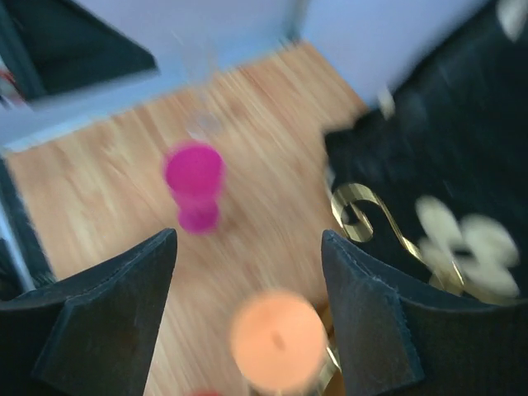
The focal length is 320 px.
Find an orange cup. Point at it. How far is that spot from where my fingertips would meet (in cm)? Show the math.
Where the fingertips would meet: pixel (247, 238), depth ≈ 14.9 cm
Orange cup: pixel (279, 341), depth ≈ 25.4 cm
Forward = object depth - fingertip depth = 25.4 - 14.9 = 10.5 cm
Right of the fingertips ≈ 2.1 cm
Down from the fingertips ≈ 9.7 cm
Straight-line distance = √(forward² + right² + down²) = √(10.5² + 2.1² + 9.7²) = 14.4 cm
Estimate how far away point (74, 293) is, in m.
0.077
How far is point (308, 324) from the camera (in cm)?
26.1
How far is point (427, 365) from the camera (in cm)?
6.0
